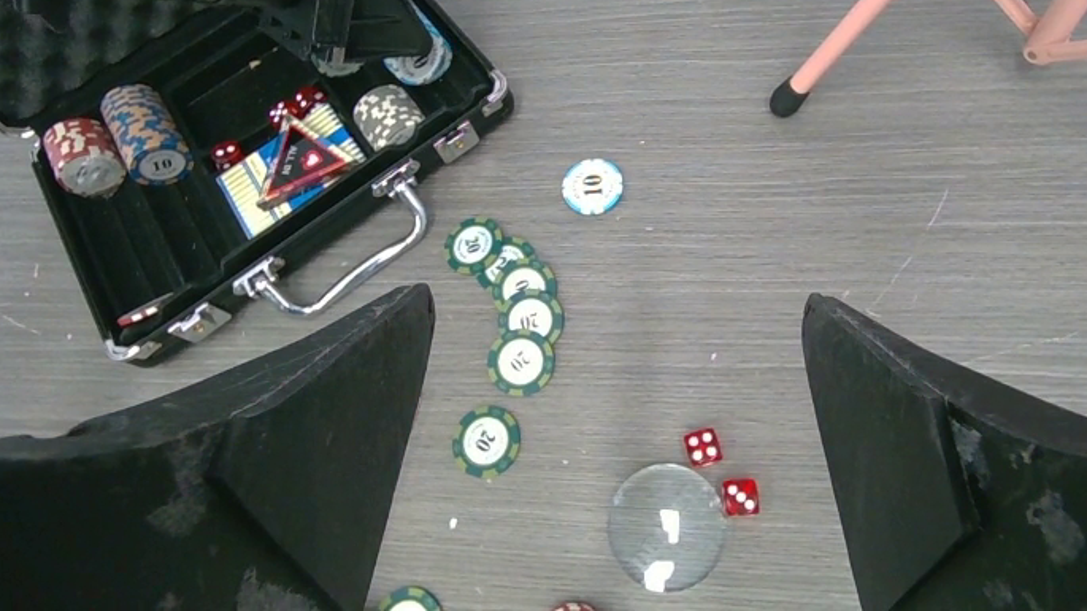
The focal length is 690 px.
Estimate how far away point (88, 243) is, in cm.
46.0
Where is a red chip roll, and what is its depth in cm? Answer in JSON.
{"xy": [86, 167], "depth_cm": 47.1}
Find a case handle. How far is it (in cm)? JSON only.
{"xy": [395, 186], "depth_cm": 43.9}
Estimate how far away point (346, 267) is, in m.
0.46
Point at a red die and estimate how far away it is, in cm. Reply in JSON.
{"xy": [699, 443], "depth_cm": 36.9}
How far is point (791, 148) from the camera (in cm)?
45.0
